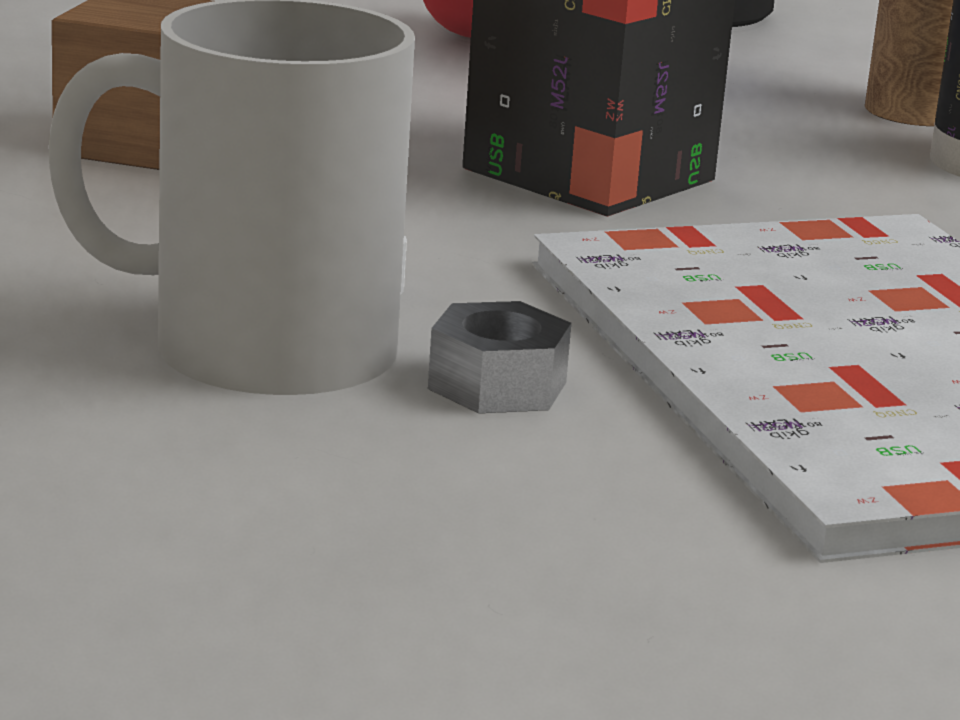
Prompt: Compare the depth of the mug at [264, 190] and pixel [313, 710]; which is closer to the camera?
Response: In this photo, of the mug at [264, 190] and pixel [313, 710], the one closer to the camera is pixel [313, 710].

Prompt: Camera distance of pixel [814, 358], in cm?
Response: Pixel [814, 358] lies at roughly 68.9 cm from the camera.

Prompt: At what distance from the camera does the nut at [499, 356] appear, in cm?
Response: From the look of it, the nut at [499, 356] is 65.5 cm from the camera.

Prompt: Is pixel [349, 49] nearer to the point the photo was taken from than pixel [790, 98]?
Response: Yep

